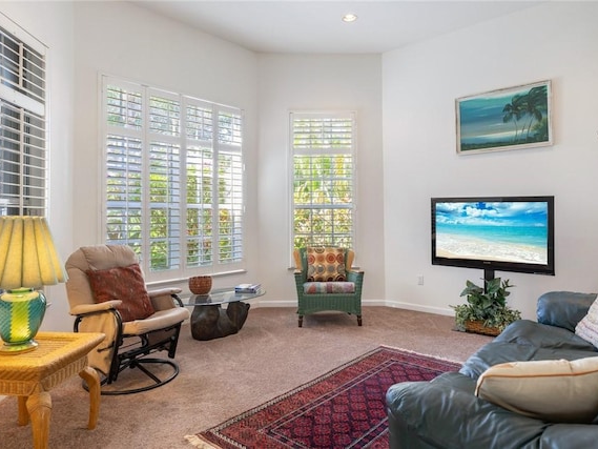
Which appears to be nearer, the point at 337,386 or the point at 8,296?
the point at 8,296

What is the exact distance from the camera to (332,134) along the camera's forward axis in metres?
5.26

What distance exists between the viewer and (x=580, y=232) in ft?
12.7

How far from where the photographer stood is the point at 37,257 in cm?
191

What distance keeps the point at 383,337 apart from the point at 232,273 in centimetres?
211

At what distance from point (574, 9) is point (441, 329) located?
3586mm

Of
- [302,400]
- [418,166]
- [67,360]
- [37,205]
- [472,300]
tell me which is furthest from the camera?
[418,166]

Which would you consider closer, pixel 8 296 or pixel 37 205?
pixel 8 296

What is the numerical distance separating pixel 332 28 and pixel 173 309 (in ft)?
12.2

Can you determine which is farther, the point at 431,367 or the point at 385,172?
the point at 385,172

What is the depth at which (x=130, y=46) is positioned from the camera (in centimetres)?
398

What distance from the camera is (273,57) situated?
528 centimetres

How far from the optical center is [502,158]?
14.3 feet

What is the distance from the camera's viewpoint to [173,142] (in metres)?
4.36

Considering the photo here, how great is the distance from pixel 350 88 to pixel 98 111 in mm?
3251

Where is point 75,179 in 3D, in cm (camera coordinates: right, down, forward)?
(-216, -44, 357)

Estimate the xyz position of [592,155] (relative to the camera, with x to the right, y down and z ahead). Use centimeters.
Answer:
(294, -70, 383)

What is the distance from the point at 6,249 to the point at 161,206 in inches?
94.4

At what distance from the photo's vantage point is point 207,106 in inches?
186

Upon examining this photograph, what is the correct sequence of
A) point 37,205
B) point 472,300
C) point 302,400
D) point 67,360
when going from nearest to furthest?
point 67,360 < point 302,400 < point 37,205 < point 472,300

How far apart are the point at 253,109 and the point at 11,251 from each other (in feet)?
12.9

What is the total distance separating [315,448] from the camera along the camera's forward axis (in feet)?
6.50

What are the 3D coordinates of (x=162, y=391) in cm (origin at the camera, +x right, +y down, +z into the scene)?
(-97, 118, 263)
